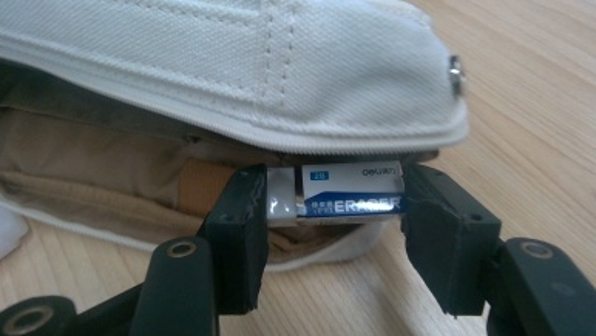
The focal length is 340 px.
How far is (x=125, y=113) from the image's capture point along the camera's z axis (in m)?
0.17

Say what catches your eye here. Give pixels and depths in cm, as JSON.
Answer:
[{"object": "eraser", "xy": [343, 196], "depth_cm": 9.1}]

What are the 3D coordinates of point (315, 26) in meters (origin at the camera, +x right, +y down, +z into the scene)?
(0.004, -0.030, 0.072)

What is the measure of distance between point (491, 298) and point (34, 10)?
0.14 m

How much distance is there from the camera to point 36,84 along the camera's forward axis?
179 mm

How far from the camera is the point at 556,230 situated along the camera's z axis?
125mm

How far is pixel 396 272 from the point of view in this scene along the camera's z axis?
0.12 meters

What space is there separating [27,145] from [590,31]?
11.48 inches

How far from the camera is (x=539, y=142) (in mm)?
144

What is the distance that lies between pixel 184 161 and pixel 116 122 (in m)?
0.04

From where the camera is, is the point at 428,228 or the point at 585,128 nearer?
the point at 428,228

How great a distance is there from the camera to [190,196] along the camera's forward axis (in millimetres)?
135

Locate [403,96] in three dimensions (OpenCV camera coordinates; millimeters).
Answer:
(23, -16, 73)

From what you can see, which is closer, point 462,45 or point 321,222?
point 321,222

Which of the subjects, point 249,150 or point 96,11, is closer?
point 96,11

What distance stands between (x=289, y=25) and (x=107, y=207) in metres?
0.12

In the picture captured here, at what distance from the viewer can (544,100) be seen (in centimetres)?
15.4

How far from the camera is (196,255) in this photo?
0.205 ft
